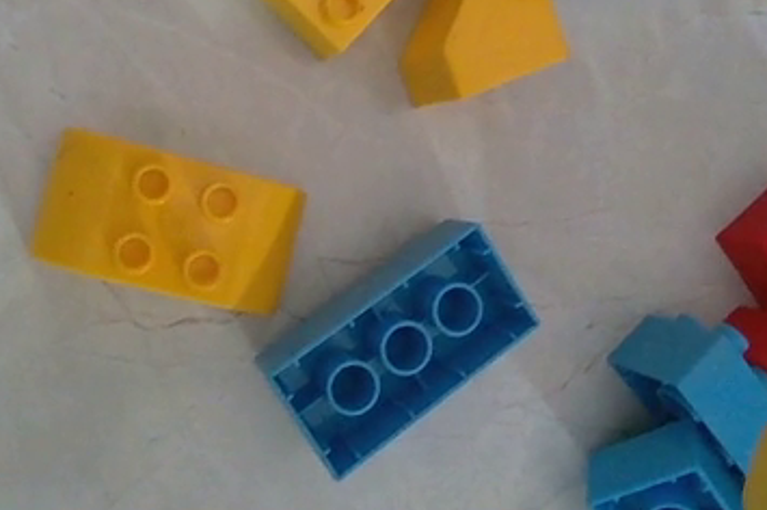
> Which way, left or right, should the upturned blue brick near (398, 344) be dragged across the image to reach the yellow brick near (169, 219)? Return JSON.
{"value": "left"}
> Moving the upturned blue brick near (398, 344) toward the yellow brick near (169, 219): up or down, as seen in the picture? Return JSON.
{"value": "up"}
> Would the fingertips end up beyond the upturned blue brick near (398, 344) if the gripper moved forward exactly 7 cm? Return JSON.
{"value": false}
